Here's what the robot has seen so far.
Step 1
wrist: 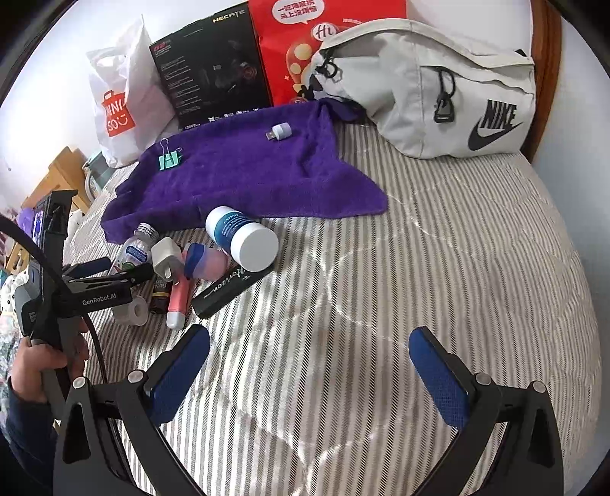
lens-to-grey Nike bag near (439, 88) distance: 6.7 inches
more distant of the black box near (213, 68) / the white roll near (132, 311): The black box
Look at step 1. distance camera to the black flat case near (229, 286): 7.2 inches
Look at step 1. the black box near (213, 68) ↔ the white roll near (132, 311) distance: 15.5 inches
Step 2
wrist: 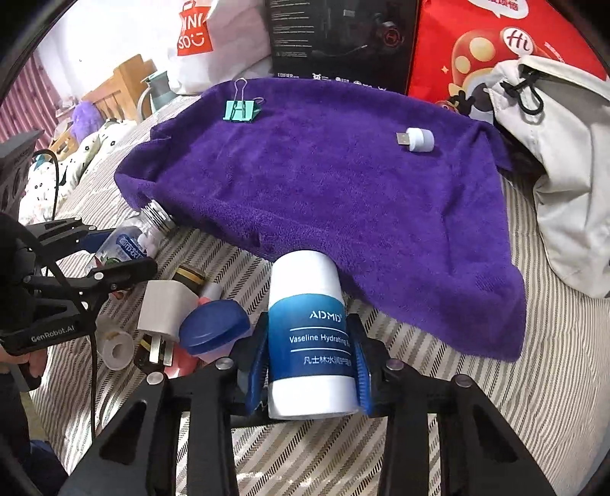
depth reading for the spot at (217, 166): 7.5 inches
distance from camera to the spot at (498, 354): 4.0 inches
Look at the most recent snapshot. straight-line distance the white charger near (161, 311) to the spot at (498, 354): 7.5 inches
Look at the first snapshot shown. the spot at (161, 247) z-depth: 7.2 inches
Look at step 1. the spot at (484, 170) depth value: 9.3 inches
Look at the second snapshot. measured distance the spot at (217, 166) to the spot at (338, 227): 5.1 inches
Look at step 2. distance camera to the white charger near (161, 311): 3.8 inches
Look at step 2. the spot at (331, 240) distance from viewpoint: 4.2 inches
